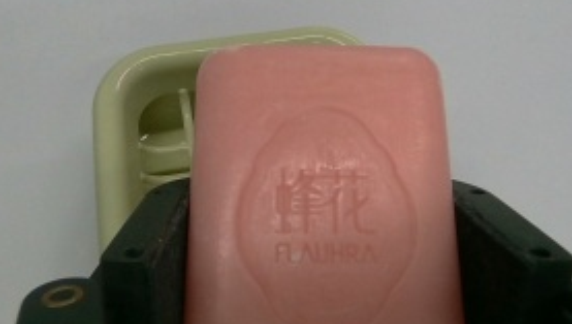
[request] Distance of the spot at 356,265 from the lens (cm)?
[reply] 8cm
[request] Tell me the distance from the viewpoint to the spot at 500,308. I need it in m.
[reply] 0.07m
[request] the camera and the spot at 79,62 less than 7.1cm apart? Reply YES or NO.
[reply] NO
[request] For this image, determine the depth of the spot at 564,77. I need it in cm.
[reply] 18cm
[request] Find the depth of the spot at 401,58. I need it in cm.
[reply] 9cm
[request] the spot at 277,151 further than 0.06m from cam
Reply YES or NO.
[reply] YES
